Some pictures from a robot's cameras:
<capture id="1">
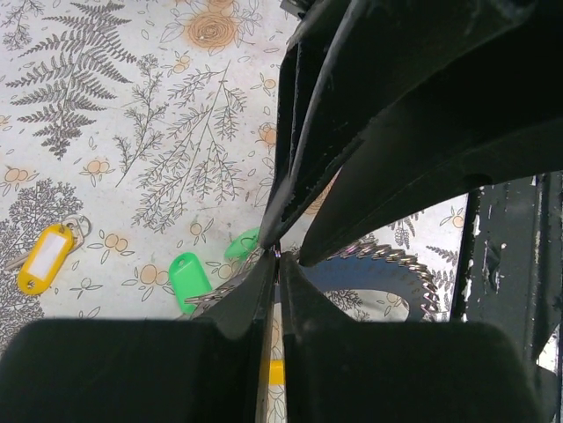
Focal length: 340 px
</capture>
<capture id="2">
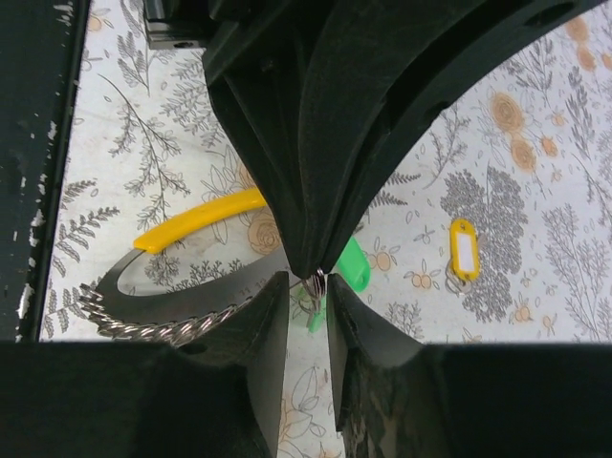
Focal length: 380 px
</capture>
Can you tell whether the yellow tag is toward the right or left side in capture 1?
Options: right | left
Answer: left
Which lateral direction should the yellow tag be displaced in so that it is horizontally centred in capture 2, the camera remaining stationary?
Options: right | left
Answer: left
